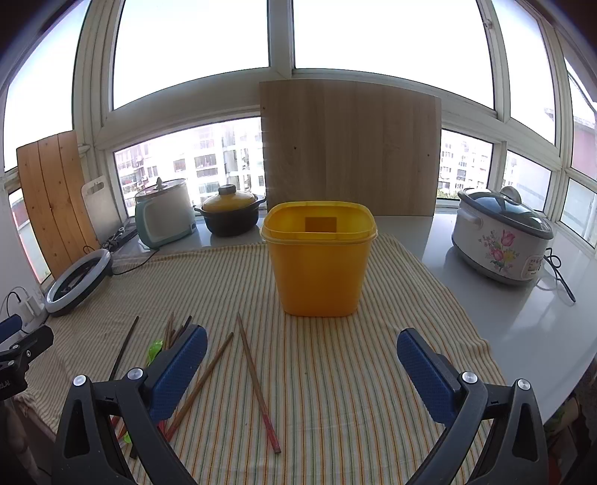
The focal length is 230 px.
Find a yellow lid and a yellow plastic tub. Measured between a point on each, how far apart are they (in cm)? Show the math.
Yellow lid: pixel (228, 199), depth ≈ 55.8 cm
Yellow plastic tub: pixel (318, 243), depth ≈ 25.1 cm
Offset in the image plane ≈ 24.6 cm
Depth offset = 55.8 - 25.1 = 30.7 cm
Total distance = sqrt(offset in the image plane^2 + depth offset^2) = sqrt(24.6^2 + 30.7^2) = 39.3 cm
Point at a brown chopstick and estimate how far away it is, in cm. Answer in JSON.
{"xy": [272, 438], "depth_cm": 18.2}
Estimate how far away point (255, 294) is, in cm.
38.5
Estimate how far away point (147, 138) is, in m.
0.571
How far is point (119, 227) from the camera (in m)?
0.691
